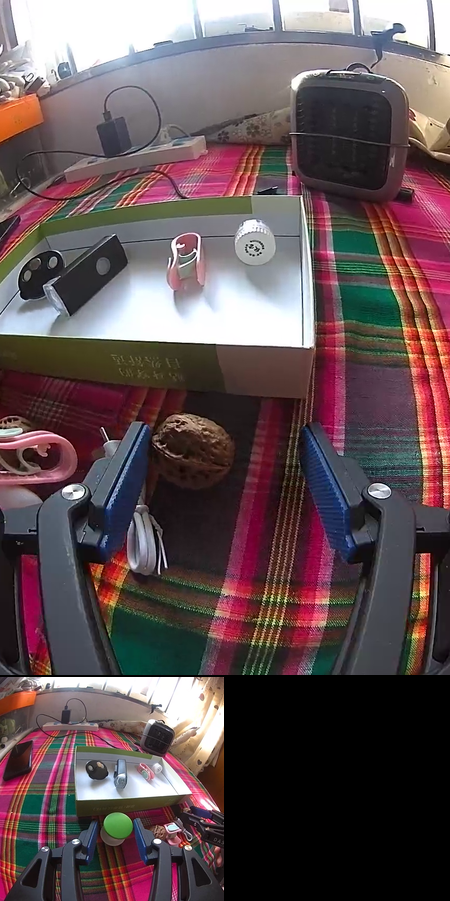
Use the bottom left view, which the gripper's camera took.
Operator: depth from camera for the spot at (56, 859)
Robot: About 0.060 metres
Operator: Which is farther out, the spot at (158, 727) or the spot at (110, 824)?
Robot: The spot at (158, 727)
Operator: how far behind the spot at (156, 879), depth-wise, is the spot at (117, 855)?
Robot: About 0.073 metres
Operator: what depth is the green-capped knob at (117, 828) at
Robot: About 0.107 metres
